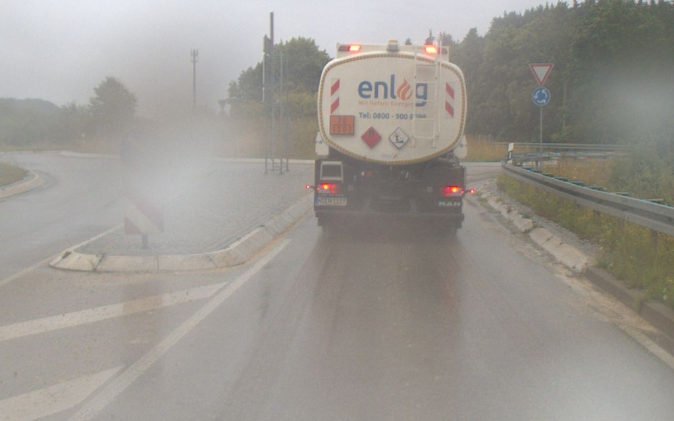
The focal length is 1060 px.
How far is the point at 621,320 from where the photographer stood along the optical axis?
998 cm

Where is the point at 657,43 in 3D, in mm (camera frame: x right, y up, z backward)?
(23677, 11764, -77170)

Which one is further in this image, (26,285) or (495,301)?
(495,301)

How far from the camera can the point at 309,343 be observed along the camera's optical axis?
16.7 metres

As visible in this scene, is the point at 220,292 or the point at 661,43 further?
the point at 661,43

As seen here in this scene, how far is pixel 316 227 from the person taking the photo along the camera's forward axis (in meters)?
16.9

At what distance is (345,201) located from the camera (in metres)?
16.8

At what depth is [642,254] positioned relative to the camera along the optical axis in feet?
42.9

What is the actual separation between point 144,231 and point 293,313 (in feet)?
7.25

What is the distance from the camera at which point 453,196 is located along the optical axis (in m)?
16.6

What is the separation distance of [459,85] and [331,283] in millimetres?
3618

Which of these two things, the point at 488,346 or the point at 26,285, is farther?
the point at 488,346

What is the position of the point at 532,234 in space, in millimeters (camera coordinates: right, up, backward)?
(3049, -357, -16568)

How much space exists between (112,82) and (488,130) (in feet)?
20.2

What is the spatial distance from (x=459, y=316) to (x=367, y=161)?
274cm

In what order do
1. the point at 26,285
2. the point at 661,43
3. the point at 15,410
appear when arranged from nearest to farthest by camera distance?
1. the point at 15,410
2. the point at 26,285
3. the point at 661,43

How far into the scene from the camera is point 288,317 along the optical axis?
659 inches

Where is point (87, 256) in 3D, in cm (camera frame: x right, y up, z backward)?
(-315, -55, -1358)

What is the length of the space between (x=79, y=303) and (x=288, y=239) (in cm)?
413

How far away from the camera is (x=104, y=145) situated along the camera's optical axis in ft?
45.0

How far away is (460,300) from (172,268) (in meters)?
5.04

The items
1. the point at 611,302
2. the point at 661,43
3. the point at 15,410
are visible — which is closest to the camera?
the point at 15,410

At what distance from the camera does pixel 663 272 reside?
1114 centimetres
